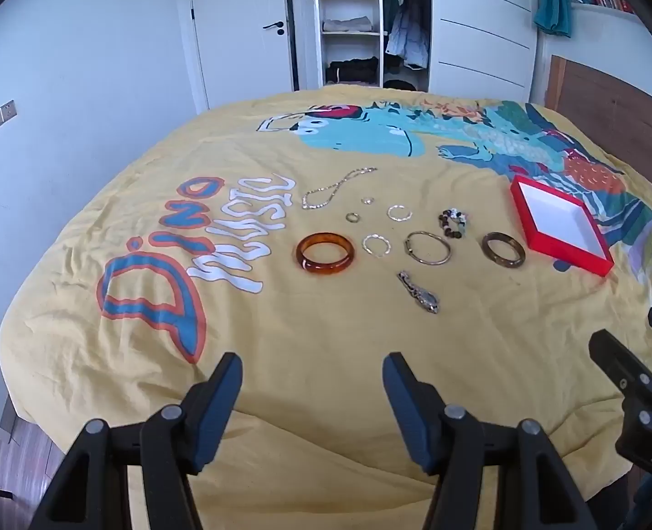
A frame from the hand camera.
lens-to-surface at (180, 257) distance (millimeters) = 353
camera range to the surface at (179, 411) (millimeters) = 68
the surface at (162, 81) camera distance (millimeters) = 1523
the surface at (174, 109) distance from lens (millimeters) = 1771
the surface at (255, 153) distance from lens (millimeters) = 607
